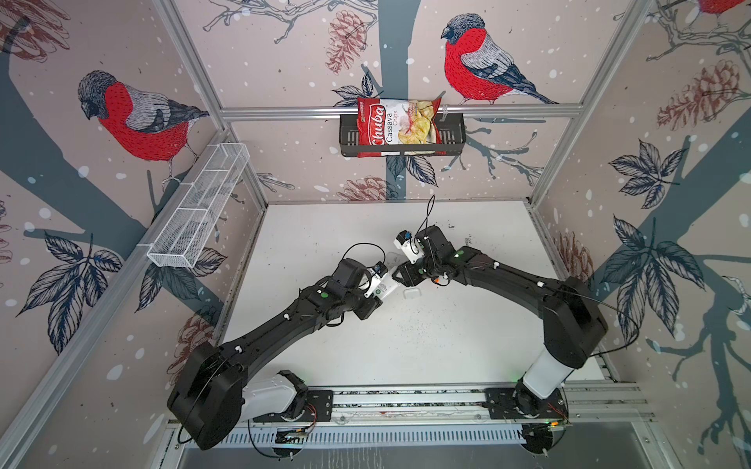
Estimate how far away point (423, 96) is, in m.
0.941
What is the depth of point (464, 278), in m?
0.626
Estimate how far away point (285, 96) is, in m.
0.929
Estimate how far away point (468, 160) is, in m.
1.140
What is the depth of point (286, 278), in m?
1.004
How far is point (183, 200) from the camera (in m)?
0.743
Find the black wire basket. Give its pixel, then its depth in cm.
(453, 133), 96.0 cm
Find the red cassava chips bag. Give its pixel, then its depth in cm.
(381, 122), 88.5 cm
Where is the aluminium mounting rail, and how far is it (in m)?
(612, 402), 0.753 m
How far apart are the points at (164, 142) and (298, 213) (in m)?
0.551
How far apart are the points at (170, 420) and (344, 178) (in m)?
0.919
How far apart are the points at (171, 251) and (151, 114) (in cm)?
34.7
